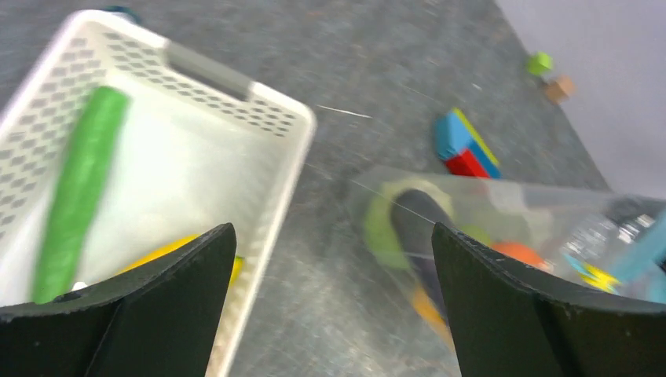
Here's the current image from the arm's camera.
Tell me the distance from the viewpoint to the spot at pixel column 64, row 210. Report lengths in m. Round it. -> 0.29 meters, roughly.
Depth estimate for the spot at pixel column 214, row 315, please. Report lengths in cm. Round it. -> 12 centimeters from the camera.
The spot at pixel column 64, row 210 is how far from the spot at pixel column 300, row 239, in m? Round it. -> Roughly 0.21 meters in a straight line.
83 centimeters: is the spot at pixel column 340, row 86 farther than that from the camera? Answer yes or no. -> No
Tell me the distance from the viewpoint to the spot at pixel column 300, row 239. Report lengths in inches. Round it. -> It's roughly 15 inches from the lens.
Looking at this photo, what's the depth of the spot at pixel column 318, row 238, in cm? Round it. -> It's roughly 39 centimeters from the lens.
